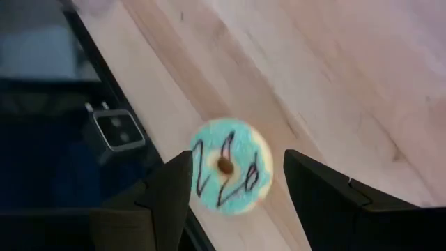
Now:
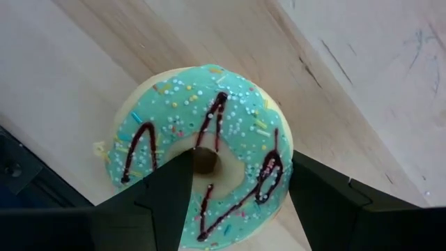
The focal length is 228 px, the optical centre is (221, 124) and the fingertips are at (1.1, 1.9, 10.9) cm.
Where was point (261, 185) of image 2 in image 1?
[248, 180]
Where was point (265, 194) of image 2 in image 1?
[250, 186]
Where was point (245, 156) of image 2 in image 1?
[241, 163]
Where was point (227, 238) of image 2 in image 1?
[230, 207]
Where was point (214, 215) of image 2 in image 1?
[226, 194]
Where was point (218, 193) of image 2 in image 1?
[229, 183]
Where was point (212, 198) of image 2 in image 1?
[226, 185]
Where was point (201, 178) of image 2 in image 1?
[223, 174]
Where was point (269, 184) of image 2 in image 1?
[251, 181]
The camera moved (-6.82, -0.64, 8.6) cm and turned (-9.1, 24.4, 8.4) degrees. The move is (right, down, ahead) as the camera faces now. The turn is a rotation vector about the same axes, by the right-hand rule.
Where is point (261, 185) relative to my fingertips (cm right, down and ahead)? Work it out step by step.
Match in image 1: (248, 180)
Lens distortion: small
Without the rotation = (248, 180) rotated by (9.1, -24.4, -8.4) degrees = (155, 146)
Disparity in x = 155 - 261 = -106 px
Pixels from centre = 155 - 221 = -66 px
Depth = (focal length * move right - pixels from centre * move ahead) / disparity = (228 * (-6.82) - (-66) * 8.6) / (-106) = (-1554.96 - (-567.6)) / (-106) = -987.36 / (-106) = 9.3 cm
Right of the camera = (x - centre x) * depth / focal length = (261 - 221) * 9.3 / 228 = 1.6 cm
Down from the camera = (y - centre y) * depth / focal length = (185 - 124) * 9.3 / 228 = 2.5 cm
Offset = (right, down, depth) - fingertips = (1.6, 2.5, 9.3) - (1.1, 1.9, 10.9) = (0.5, 0.6, -1.6) cm
Between the fingers? yes
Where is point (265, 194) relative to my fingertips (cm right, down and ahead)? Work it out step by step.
Match in image 1: (250, 186)
Lens distortion: small
Without the rotation = (250, 186) rotated by (9.1, -24.4, -8.4) degrees = (158, 152)
Disparity in x = 158 - 265 = -107 px
Pixels from centre = 158 - 221 = -63 px
Depth = (focal length * move right - pixels from centre * move ahead) / disparity = (228 * (-6.82) - (-63) * 8.6) / (-107) = (-1554.96 - (-541.8)) / (-107) = -1013.16 / (-107) = 9.5 cm
Right of the camera = (x - centre x) * depth / focal length = (265 - 221) * 9.5 / 228 = 1.8 cm
Down from the camera = (y - centre y) * depth / focal length = (194 - 124) * 9.5 / 228 = 2.9 cm
Offset = (right, down, depth) - fingertips = (1.8, 2.9, 9.5) - (1.1, 1.9, 10.9) = (0.7, 1.0, -1.4) cm
Between the fingers? yes
